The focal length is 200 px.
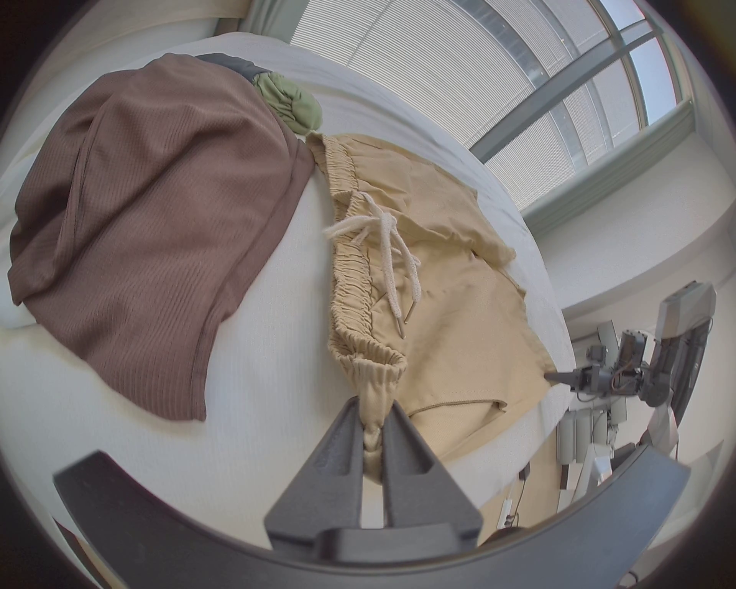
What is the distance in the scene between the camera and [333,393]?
0.129m

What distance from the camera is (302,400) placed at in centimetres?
11.7

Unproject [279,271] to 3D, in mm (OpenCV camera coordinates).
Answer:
(-68, -18, 143)

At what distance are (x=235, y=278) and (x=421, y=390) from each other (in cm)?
16.0

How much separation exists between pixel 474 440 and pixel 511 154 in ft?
5.632

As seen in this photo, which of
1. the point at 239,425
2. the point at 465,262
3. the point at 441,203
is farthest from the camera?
the point at 441,203

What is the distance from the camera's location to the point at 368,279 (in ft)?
0.474

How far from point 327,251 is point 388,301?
2.81 inches

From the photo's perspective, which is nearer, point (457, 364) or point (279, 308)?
point (279, 308)

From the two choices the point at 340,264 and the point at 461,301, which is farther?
the point at 461,301

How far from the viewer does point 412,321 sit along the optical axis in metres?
0.179

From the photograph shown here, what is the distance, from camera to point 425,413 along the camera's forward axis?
0.142 metres

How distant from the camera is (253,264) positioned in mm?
127

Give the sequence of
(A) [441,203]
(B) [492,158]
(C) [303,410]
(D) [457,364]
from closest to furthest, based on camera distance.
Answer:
(C) [303,410]
(D) [457,364]
(A) [441,203]
(B) [492,158]

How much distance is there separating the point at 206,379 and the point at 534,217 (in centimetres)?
215.6

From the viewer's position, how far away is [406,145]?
38.1cm

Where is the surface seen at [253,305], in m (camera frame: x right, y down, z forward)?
(-0.078, 0.007, 0.123)

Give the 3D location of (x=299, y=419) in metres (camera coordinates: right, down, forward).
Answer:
(-0.044, 0.080, 0.110)

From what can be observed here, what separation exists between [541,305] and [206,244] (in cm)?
74.4

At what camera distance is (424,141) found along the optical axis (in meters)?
0.484

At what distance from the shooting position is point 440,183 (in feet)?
1.118

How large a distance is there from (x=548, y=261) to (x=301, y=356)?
2281 millimetres

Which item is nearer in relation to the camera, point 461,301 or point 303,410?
point 303,410
